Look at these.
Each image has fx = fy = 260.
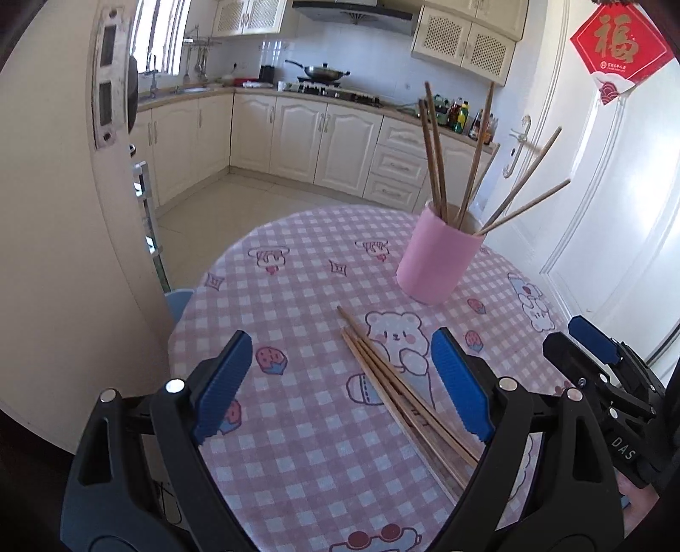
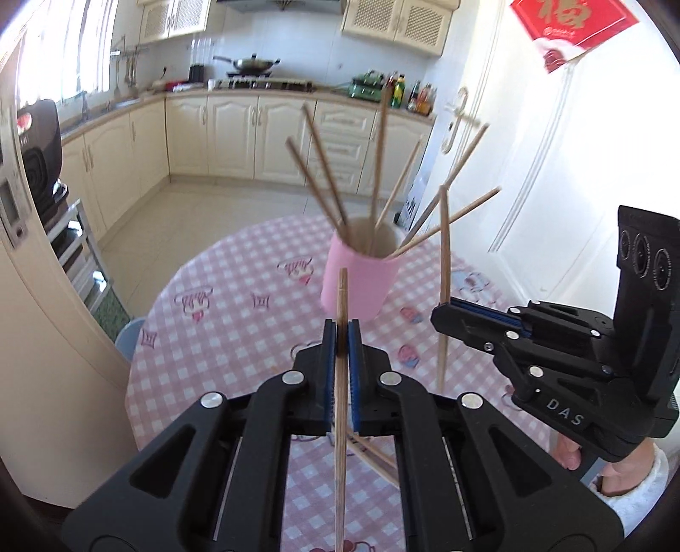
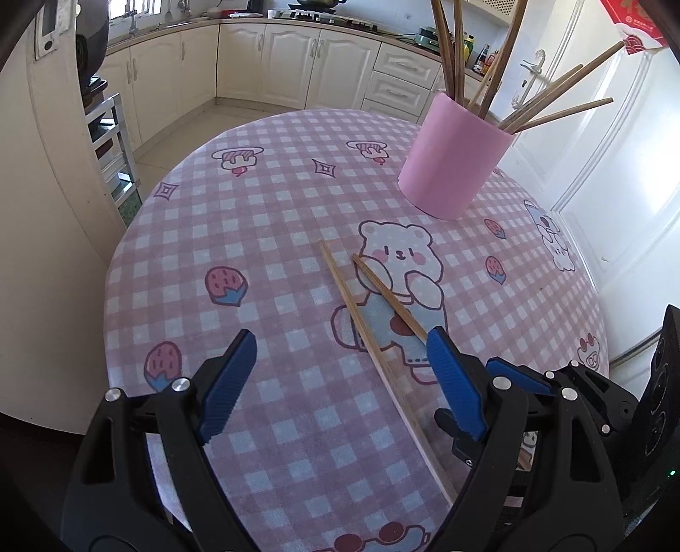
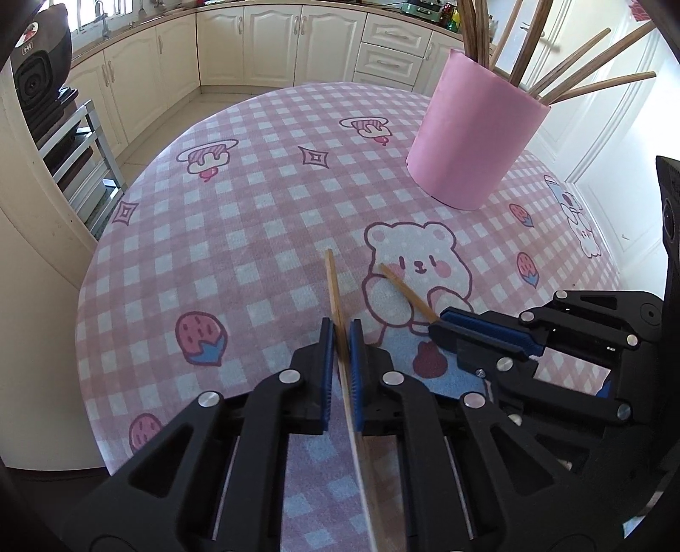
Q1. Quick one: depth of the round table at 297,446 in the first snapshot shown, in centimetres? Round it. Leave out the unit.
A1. 16

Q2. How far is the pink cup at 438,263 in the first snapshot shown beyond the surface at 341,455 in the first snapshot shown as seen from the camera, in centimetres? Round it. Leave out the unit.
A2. 11

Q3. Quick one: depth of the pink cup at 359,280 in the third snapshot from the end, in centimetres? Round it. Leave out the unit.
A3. 27

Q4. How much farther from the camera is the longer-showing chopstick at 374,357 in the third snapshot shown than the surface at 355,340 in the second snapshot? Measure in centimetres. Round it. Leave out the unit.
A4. 5

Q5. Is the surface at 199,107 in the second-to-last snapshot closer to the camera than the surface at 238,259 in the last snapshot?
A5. no

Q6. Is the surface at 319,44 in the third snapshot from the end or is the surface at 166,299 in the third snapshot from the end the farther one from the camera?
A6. surface at 319,44 in the third snapshot from the end

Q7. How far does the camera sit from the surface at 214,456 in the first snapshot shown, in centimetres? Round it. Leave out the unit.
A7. 14

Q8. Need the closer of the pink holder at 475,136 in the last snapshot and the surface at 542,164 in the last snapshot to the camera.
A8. pink holder at 475,136 in the last snapshot

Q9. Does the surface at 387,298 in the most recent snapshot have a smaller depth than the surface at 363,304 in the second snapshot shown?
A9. yes

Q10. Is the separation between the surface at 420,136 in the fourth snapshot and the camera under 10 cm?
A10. no

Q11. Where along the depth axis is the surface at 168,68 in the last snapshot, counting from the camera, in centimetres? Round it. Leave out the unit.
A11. 106

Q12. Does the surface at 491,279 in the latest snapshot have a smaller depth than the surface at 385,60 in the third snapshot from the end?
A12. yes

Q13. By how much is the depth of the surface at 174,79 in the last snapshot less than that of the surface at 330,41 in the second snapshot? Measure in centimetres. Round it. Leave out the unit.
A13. 39

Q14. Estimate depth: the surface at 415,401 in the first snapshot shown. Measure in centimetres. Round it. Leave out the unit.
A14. 20

